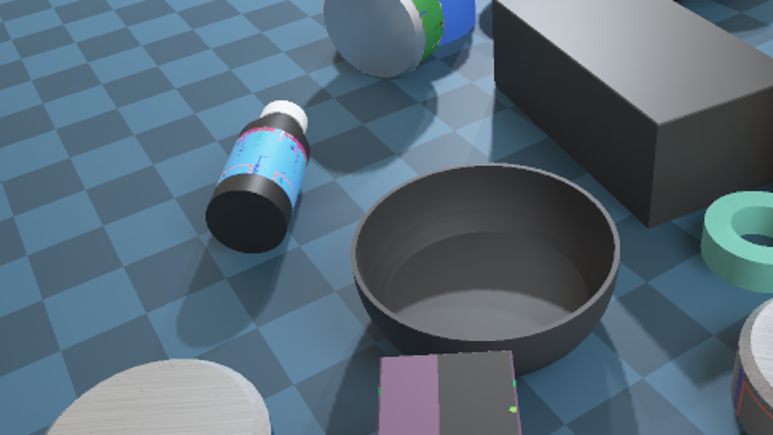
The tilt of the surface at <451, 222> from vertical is 29 deg.
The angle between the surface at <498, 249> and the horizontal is 0 deg.
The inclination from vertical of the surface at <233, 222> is 0 deg.
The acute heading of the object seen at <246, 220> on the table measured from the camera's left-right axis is 84 deg.
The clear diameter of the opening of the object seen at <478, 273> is 5 inches.
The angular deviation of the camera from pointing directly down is 51 deg.
